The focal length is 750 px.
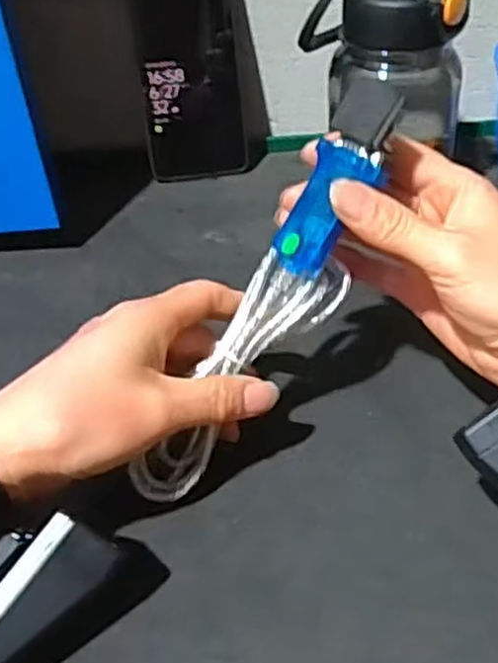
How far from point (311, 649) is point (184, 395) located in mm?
114

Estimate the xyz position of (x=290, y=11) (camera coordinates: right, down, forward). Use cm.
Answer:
(3.1, -23.9, 56.6)

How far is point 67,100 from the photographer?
1.955 feet

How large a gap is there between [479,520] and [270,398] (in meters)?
0.111

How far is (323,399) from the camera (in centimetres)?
40.5

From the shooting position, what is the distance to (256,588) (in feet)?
1.037

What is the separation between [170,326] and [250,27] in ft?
1.085

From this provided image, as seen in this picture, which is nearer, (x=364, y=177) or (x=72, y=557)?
(x=72, y=557)

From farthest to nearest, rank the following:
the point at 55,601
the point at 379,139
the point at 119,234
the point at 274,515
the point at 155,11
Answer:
the point at 155,11 > the point at 119,234 > the point at 274,515 > the point at 379,139 > the point at 55,601

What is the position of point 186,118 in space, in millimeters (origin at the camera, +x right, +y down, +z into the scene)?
(-64, -219, 782)

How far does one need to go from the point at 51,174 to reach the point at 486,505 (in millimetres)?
336

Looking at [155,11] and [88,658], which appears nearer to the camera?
[88,658]

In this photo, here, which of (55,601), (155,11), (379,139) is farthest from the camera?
(155,11)

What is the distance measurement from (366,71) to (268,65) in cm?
12.1

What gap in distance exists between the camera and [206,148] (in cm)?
80.1

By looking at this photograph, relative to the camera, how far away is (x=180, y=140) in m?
0.785

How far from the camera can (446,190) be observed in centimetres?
33.8

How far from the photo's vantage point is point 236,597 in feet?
1.029

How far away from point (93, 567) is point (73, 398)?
6.4 cm

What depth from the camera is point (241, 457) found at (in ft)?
1.226

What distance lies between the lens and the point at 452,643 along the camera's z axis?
29.5 centimetres

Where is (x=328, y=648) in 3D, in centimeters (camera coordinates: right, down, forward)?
(3.2, 12.6, 29.5)

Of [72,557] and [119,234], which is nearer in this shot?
[72,557]
